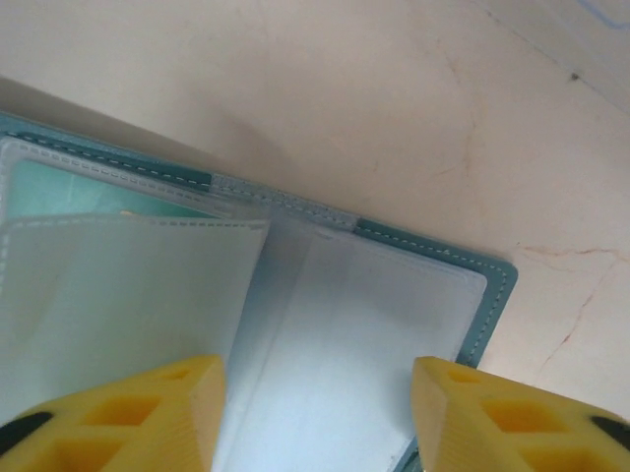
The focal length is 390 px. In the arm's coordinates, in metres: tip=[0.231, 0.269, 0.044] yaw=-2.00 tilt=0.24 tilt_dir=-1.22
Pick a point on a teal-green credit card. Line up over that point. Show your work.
Teal-green credit card: pixel (42, 189)
Going straight down, the gripper lands at: (304, 324)
Gap right in the image ≈ -0.066 m
Gap up in the image ≈ 0.043 m
Image right, in the arm's axes = (cos(yaw), sin(yaw)) = (cos(-2.00), sin(-2.00)) = (-0.416, -0.909)
Image up, in the arm's axes = (-sin(yaw), cos(yaw)) = (0.909, -0.416)
Move = gap right × image right + gap up × image up = -0.066 × (-0.416, -0.909) + 0.043 × (0.909, -0.416) = (0.067, 0.042) m
Goal = tip + move = (0.231, 0.269) + (0.067, 0.042) = (0.298, 0.311) m
Length of the move = √(0.067² + 0.042²) = 0.079 m
Lined up before the move (within 0.02 m)? 0.079 ≥ 0.02, so no
